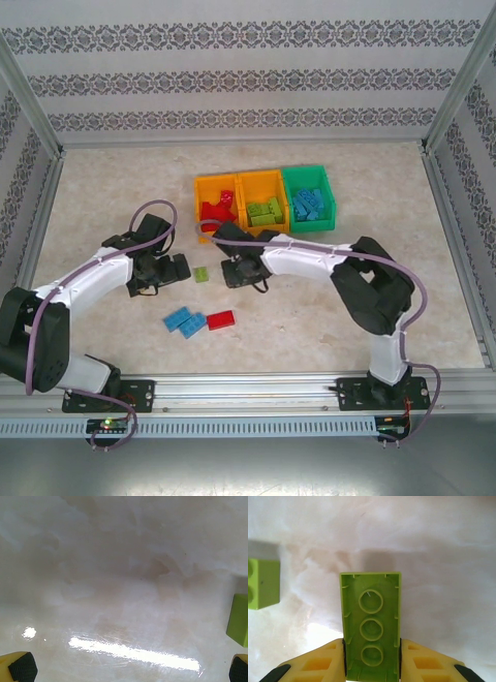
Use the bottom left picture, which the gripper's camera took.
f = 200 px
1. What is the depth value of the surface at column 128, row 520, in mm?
~119 millimeters.
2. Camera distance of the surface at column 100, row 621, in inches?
~5.2 inches.
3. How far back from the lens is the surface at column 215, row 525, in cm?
~12.5 centimeters.
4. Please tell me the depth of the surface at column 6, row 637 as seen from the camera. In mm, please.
~126 millimeters.
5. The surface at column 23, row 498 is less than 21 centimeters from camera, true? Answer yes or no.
Yes.
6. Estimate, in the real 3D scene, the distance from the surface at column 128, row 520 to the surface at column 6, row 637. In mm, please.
~105 millimeters.
